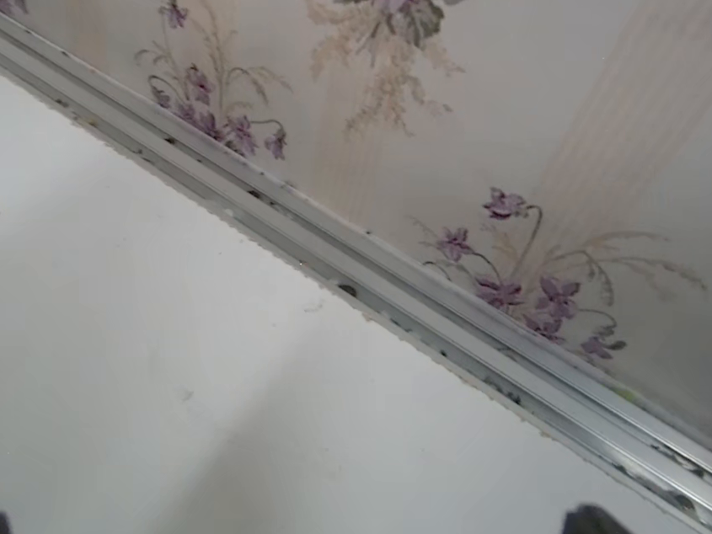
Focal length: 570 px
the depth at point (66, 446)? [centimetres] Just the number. 19.3
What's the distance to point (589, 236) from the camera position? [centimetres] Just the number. 29.4
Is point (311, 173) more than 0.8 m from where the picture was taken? No
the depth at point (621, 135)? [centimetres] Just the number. 26.0
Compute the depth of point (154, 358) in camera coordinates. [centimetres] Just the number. 22.1
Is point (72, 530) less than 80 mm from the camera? No
